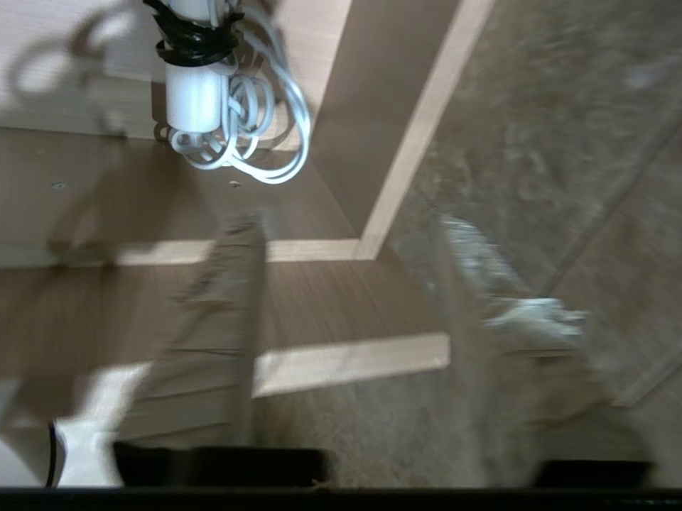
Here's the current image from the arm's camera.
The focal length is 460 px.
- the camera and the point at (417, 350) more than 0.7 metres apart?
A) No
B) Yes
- A
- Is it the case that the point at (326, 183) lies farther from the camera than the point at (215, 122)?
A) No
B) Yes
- B
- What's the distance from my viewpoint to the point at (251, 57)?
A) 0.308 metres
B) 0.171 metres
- A
